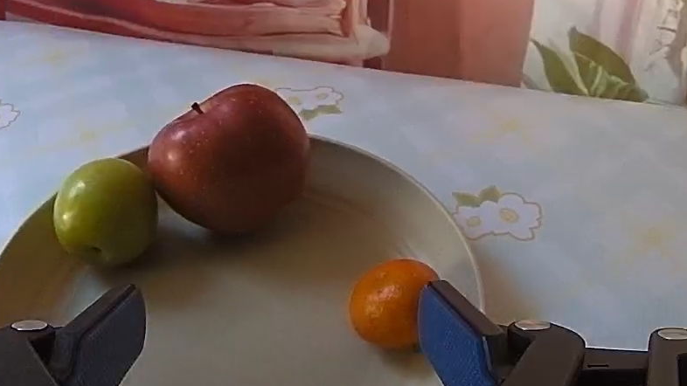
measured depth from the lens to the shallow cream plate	23.5 centimeters
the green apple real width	4.4 centimeters
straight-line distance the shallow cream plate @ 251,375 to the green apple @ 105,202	9.1 centimeters
